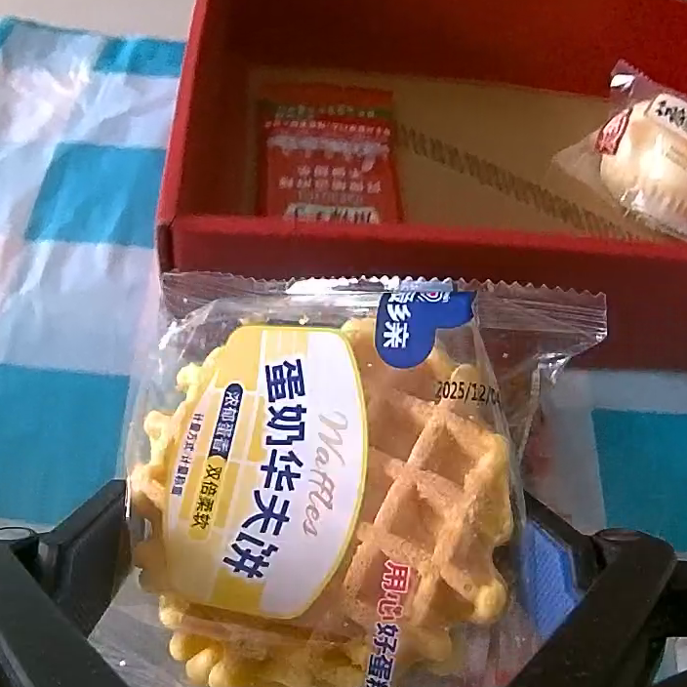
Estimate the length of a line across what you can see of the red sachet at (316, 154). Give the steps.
Real size ≈ 5.7 cm
Edges: (260, 154), (393, 154)
Size in the image = 393 - 260 = 133 px
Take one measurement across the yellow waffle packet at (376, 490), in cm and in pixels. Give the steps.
Real size ≈ 7.3 cm
Edges: (129, 482), (521, 496)
Size in the image = √((521 - 129)² + (496 - 482)²) = 392 px
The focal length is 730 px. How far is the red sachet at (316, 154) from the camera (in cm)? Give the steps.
Distance = focal length · real size / size in the image = 730 · 5.7 / 133 = 31.3 cm
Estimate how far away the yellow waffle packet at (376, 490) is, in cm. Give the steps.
Distance = focal length · real size / size in the image = 730 · 7.3 / 392 = 13.6 cm
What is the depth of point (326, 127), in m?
0.315
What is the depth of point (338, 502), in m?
0.125
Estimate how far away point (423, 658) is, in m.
0.118
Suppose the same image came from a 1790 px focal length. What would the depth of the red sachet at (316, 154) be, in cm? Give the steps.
Distance = focal length · real size / size in the image = 1790 · 5.7 / 133 = 76.7 cm
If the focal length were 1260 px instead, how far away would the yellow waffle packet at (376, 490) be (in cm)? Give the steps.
Distance = focal length · real size / size in the image = 1260 · 7.3 / 392 = 23.5 cm
